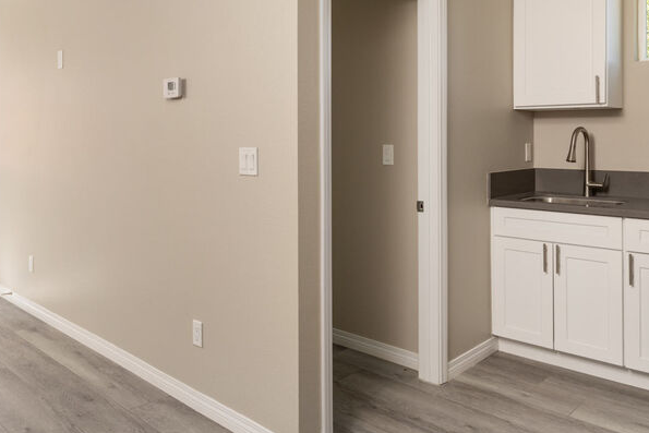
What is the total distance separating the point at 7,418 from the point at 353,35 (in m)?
2.66

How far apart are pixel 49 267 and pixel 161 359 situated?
57.7 inches

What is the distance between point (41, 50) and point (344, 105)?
2211mm

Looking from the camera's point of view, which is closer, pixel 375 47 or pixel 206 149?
pixel 206 149

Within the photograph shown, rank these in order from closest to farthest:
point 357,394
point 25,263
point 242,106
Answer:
point 242,106 < point 357,394 < point 25,263

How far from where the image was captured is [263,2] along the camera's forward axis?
2.32 m

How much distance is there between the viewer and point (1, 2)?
178 inches

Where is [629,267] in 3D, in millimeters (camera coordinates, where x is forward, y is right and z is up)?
(3070, 1519, -242)

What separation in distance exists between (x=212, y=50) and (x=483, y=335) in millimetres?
2229

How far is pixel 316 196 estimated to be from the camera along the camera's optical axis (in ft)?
7.87

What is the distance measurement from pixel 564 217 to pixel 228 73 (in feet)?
6.41

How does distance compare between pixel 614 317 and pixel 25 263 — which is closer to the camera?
pixel 614 317

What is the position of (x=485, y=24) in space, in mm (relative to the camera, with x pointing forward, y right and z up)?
(3337, 926, 1108)

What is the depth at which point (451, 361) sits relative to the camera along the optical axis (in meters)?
3.27

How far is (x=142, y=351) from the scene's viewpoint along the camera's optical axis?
3.23 meters

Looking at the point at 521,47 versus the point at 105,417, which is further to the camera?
the point at 521,47

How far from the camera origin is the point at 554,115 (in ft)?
12.6

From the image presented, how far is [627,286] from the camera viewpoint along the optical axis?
3.08 m

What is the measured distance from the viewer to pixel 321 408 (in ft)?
8.23

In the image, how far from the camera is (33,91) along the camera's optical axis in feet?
13.6

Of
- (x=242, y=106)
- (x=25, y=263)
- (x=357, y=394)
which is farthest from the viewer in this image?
(x=25, y=263)

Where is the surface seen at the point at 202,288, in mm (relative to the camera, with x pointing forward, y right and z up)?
(2782, -570, -324)

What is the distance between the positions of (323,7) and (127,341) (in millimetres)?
2145
